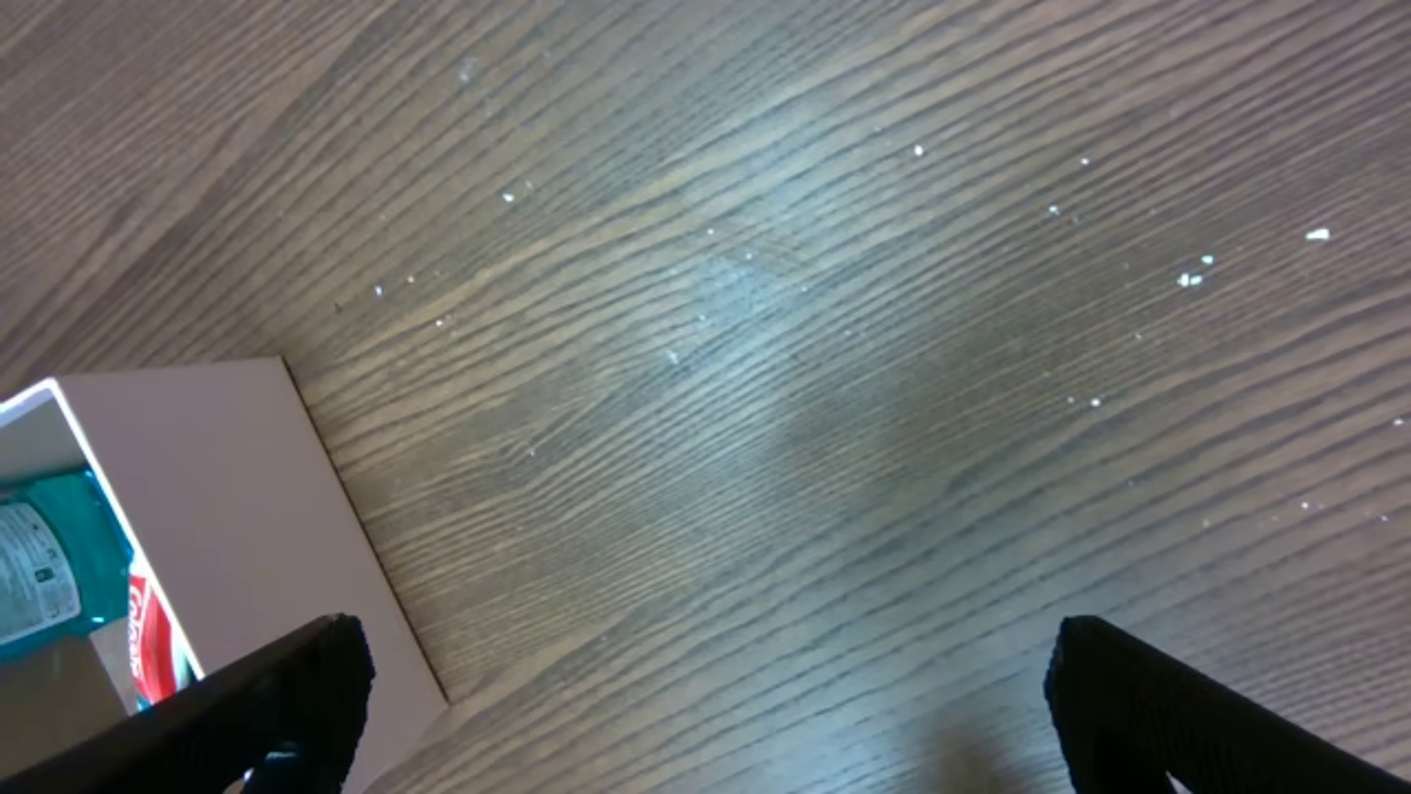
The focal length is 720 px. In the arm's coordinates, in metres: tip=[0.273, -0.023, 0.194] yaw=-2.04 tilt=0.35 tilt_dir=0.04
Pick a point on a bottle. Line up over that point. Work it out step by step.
Bottle: at (67, 552)
Going straight down, the gripper lands at: (788, 417)
Error right in the image ≈ -0.327 m
Error up in the image ≈ -0.067 m
Image right, in the arm's axes = (cos(yaw), sin(yaw)) = (cos(-2.04), sin(-2.04)) = (-0.452, -0.892)
Image up, in the arm's axes = (-sin(yaw), cos(yaw)) = (0.892, -0.452)
Move = error right * image right + error up * image up = -0.327 * (-0.452, -0.892) + (-0.067) * (0.892, -0.452) = (0.088, 0.322) m
Goal = tip + move = (0.273, -0.023) + (0.088, 0.322) = (0.361, 0.299) m
Distance to move = sqrt(0.088^2 + 0.322^2) = 0.334 m
Already lined up (within 0.02 m)? 0.334 >= 0.02, so no
